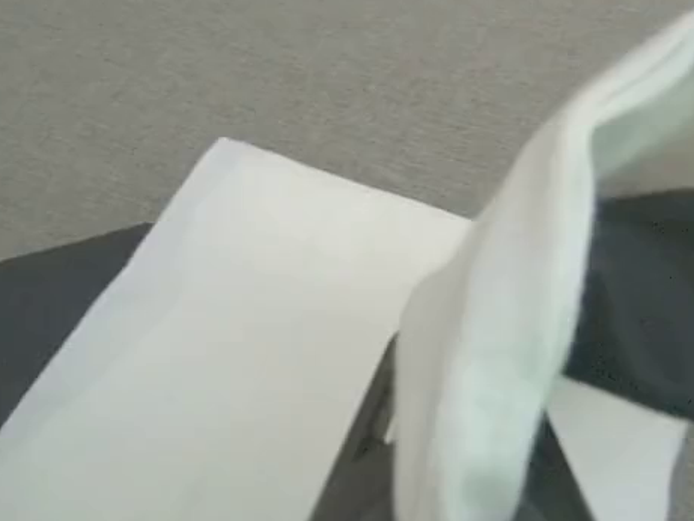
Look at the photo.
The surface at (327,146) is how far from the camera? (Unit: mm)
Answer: ~295 millimeters
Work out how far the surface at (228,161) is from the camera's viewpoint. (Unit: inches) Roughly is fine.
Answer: ~12 inches
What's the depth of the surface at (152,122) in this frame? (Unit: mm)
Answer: ~309 millimeters
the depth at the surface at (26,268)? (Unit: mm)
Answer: ~276 millimeters
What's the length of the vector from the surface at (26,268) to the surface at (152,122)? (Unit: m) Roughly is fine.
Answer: ~0.08 meters
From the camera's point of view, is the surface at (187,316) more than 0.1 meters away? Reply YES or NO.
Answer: YES
